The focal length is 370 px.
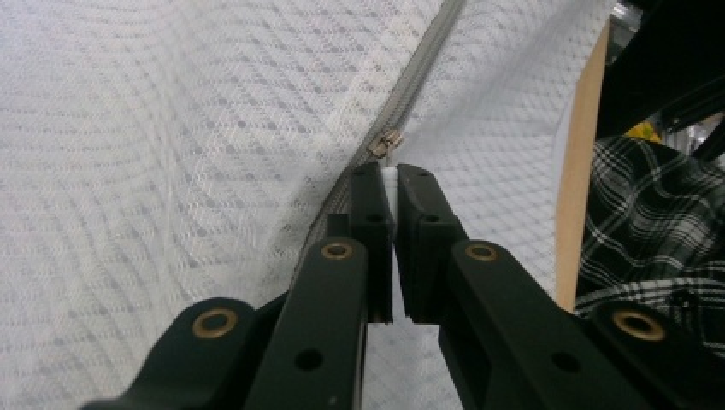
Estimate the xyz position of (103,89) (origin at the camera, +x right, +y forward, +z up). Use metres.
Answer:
(-0.087, 0.123, 0.039)

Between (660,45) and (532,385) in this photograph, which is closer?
(532,385)

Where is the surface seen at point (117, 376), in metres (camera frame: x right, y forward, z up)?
(-0.067, 0.100, -0.047)

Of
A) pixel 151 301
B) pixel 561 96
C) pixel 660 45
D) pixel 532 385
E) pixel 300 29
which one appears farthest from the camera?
pixel 660 45

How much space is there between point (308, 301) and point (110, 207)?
0.283 feet

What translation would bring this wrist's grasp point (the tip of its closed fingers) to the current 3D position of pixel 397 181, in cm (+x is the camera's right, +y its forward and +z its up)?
(0.6, 0.8, 0.3)

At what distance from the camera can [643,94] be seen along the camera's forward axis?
1.227ft

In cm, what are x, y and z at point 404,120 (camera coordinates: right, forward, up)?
(1.5, 13.7, 3.1)

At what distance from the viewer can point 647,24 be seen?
1.096 ft

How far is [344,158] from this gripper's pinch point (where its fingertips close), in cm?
2.8

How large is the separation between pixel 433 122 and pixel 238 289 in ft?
0.315

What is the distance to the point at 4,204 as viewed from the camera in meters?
0.105

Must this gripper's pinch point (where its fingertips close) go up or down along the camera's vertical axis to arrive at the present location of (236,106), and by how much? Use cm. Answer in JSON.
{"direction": "up", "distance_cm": 3.0}

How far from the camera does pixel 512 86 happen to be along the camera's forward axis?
0.562 ft

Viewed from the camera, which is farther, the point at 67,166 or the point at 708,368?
the point at 67,166

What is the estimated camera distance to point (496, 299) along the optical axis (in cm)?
6.2

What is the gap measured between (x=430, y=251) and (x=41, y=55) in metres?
0.140

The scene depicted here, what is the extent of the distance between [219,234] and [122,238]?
28mm

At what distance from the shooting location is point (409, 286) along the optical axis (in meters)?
0.088

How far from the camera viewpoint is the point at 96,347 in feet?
0.329

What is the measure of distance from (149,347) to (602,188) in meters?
0.302

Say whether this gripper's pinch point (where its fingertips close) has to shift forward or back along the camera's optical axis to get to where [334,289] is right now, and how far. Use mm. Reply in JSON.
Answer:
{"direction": "back", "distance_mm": 43}

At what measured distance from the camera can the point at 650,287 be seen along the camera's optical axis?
0.694 feet

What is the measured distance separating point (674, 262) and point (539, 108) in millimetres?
143

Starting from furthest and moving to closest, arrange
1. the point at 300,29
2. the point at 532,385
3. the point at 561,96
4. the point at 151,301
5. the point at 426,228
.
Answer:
the point at 561,96 > the point at 300,29 > the point at 151,301 > the point at 426,228 > the point at 532,385

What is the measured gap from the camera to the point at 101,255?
0.108m

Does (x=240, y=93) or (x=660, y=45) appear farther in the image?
(x=660, y=45)
